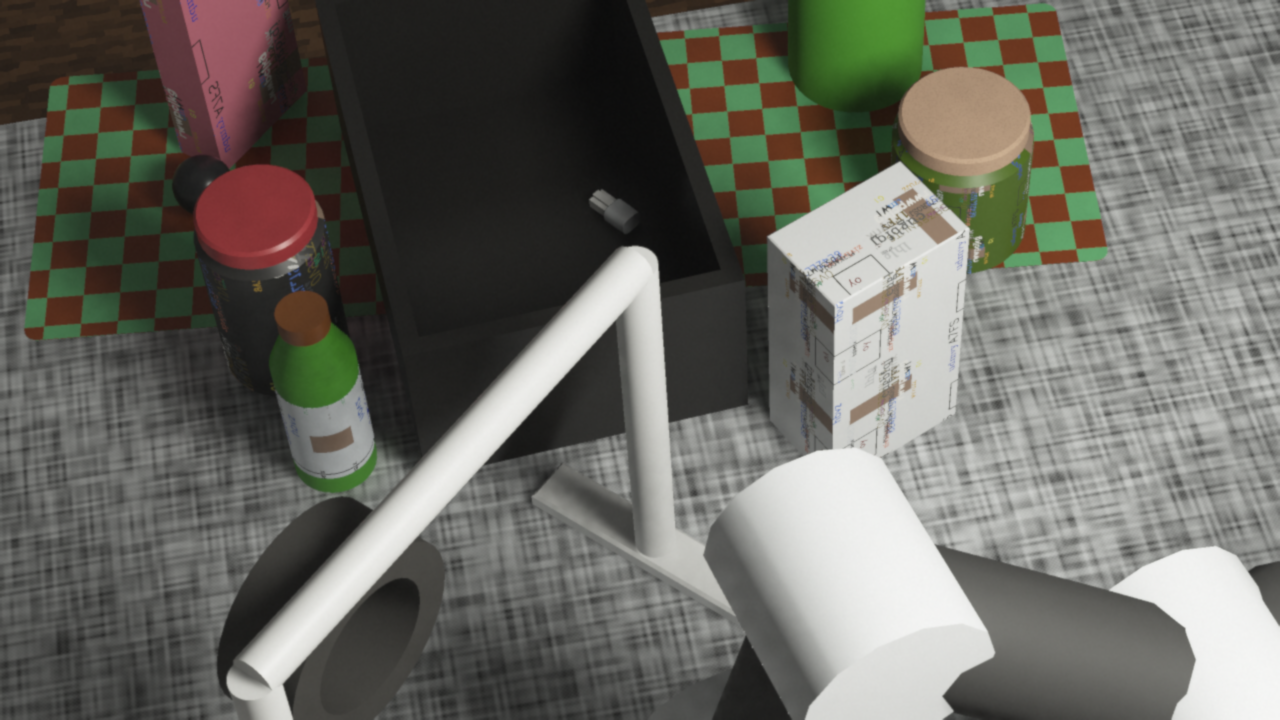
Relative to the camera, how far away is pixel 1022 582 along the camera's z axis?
1.217m

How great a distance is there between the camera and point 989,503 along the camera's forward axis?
1571 millimetres

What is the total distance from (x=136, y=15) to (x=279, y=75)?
1272 millimetres

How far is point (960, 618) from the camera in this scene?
116.6cm

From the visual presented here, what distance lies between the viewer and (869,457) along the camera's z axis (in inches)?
48.34

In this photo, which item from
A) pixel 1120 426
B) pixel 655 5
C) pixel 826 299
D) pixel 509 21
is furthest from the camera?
pixel 655 5

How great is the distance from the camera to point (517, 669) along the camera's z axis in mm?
1517

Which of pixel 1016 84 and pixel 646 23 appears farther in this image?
pixel 1016 84

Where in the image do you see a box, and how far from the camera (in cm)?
(866, 317), 147.2 cm

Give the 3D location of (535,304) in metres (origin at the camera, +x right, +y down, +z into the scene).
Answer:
(-0.066, -0.035, 1.674)

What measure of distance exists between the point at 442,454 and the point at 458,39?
52.6cm

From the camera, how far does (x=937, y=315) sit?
151.8 cm

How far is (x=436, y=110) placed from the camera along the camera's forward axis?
5.829 ft

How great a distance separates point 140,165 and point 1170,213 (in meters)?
0.673

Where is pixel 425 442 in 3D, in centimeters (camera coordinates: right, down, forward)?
(-12.6, 4.9, 157.2)

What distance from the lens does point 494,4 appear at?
171.4cm

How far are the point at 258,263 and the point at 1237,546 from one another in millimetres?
589

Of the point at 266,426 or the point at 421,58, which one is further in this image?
the point at 421,58
